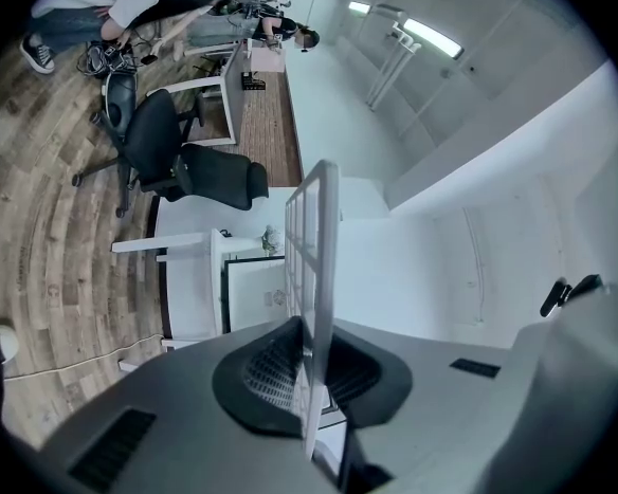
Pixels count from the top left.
Is the spot at pixel [391, 151] in excess of 4.4m from the lens?
[1] No
[2] Yes
1
For this image, determine the depth of the spot at pixel [343, 114].
[1] 3.15m
[2] 1.86m
2
depth from camera for the spot at pixel [275, 330]
[1] 0.04m
[2] 0.09m
2
Find the difference in distance from the camera, the spot at pixel [406, 263] versus the spot at pixel [192, 274].
[1] 0.23m
[2] 0.35m
[3] 0.15m
[4] 0.53m
2
Depth reading at the spot at pixel [412, 292]?
[1] 2.84m
[2] 1.39m
2
